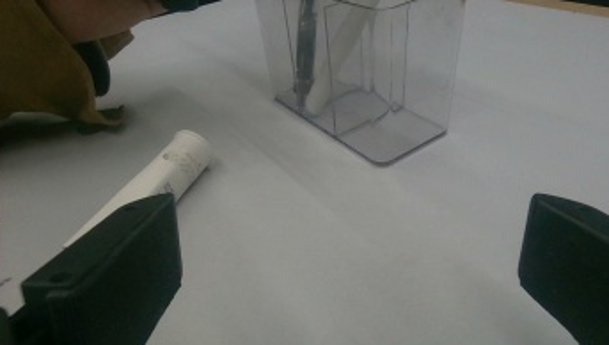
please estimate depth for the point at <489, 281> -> roughly 15.5 cm
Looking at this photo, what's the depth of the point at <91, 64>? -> roughly 27.1 cm
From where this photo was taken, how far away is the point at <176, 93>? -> roughly 33.4 cm
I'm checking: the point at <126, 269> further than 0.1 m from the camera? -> no
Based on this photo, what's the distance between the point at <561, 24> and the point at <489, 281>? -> roughly 32.8 cm
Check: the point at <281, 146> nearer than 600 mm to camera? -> yes
